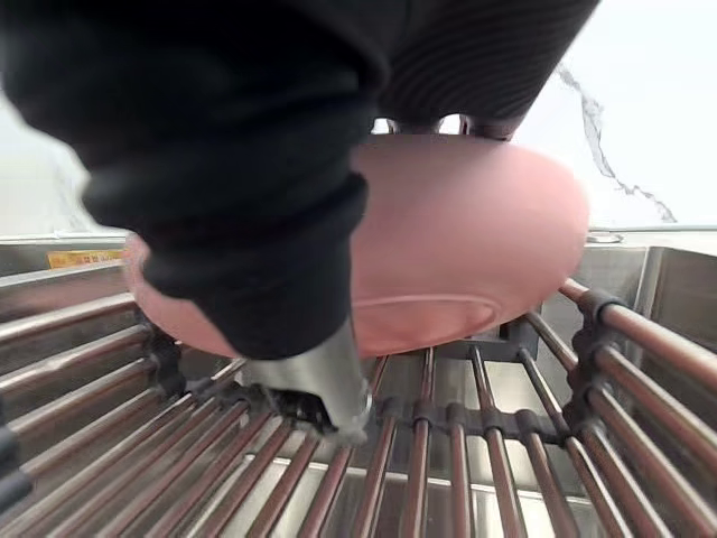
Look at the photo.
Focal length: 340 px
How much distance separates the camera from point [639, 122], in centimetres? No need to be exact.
~32 cm
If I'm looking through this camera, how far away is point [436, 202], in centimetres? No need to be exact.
~8 cm
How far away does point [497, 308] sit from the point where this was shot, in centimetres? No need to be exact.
~10 cm
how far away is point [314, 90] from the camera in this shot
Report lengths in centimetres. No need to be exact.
~4 cm
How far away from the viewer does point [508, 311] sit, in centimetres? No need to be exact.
~10 cm
